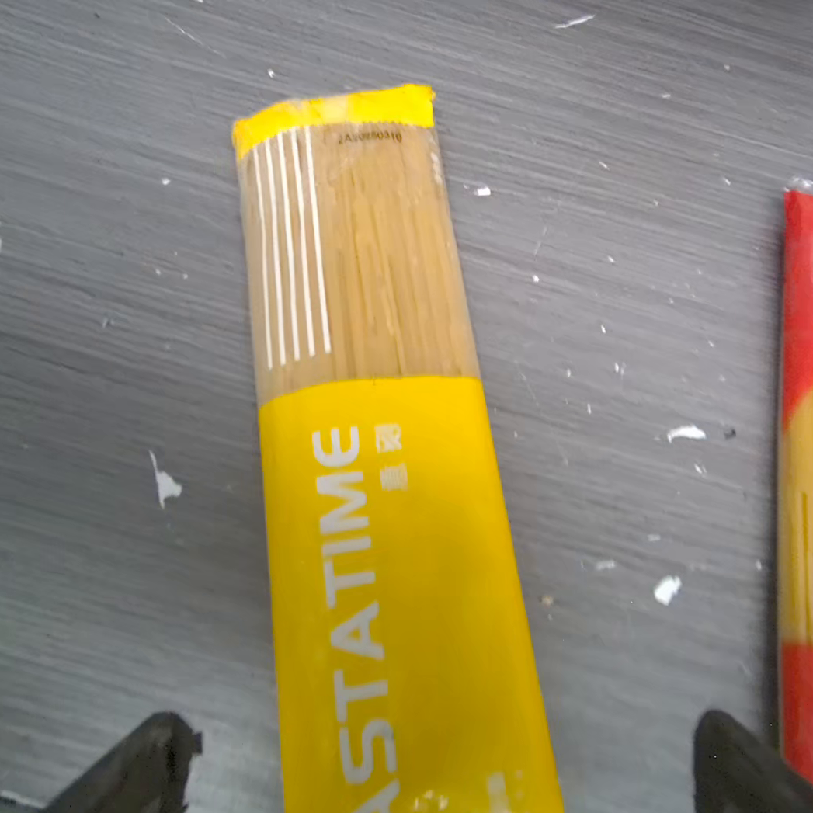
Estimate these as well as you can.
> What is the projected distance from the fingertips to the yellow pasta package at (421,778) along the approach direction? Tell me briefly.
Approximately 2.5 centimeters.
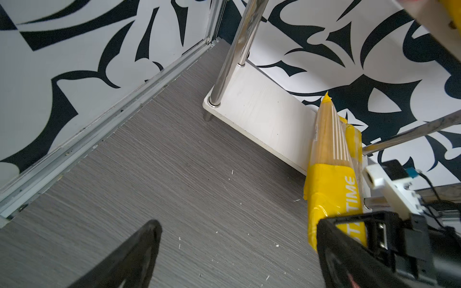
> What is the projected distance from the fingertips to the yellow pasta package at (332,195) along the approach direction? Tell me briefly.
Approximately 13.6 centimeters.
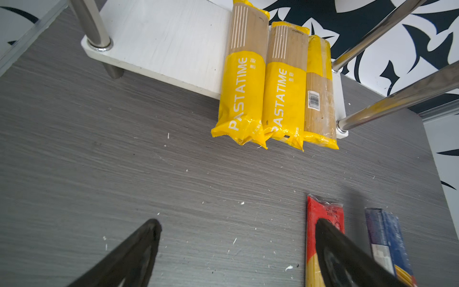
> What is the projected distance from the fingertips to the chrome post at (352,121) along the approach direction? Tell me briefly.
Approximately 24.3 centimeters.
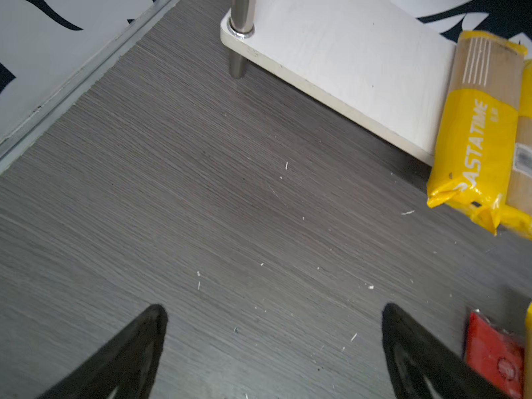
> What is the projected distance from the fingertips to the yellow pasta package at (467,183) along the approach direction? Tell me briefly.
Approximately 14.6 centimeters.
